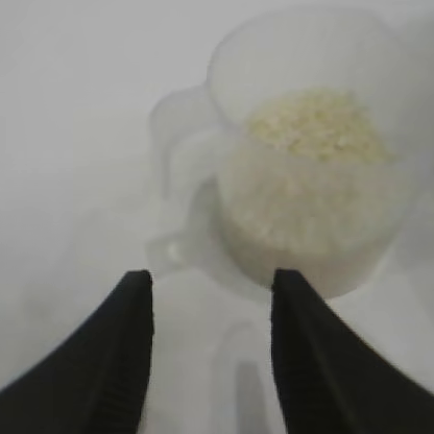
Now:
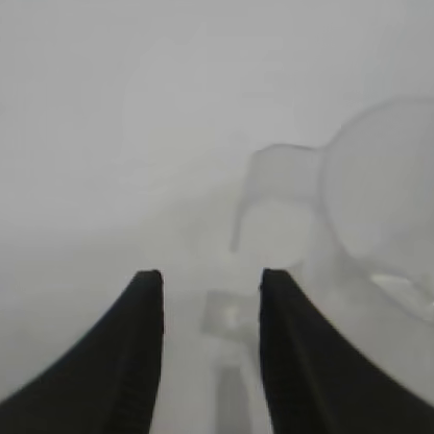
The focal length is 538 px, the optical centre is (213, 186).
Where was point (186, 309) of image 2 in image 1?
[150, 178]
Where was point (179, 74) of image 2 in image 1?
out of view
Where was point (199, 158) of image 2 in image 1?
[167, 64]
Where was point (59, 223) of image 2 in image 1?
[44, 118]
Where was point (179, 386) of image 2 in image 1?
[142, 232]
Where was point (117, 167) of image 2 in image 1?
[94, 73]
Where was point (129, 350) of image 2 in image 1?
on the gripper
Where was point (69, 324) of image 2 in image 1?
[52, 191]
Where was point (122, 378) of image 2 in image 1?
on the gripper
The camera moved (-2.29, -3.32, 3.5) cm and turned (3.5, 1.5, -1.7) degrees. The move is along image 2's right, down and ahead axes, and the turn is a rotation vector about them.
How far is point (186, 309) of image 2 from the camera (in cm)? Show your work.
Match in image 1: (150, 178)
Lens distortion: small
With the camera's turn undone = (150, 178) rotated by (-3.5, -1.5, 1.7) degrees = (135, 209)
Parallax in y = 209 − 309 = -100 px
Pixels from centre = 209 − 186 = 23 px
Depth = (focal length × move down − pixels from centre × move ahead) ÷ parallax = (538 × (-3.32) − 23 × 3.5) ÷ (-100) = (-1786.16 − 80.5) ÷ (-100) = -1866.66 ÷ (-100) = 18.7 cm
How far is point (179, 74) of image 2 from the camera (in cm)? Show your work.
Match in image 1: out of view, so can't triangulate
Estimated depth ≈ 28.5 cm
